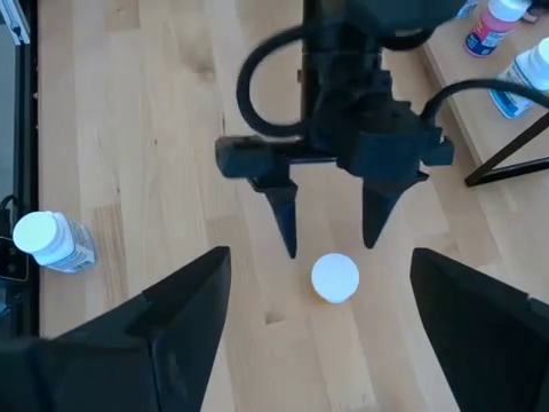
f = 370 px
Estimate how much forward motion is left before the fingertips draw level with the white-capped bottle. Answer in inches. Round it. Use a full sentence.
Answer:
In the gripper's forward direction, the gap from the tips to the white-capped bottle measures 8 inches.
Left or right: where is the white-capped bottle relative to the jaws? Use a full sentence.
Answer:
Compared with the jaws, the white-capped bottle is off to the right.
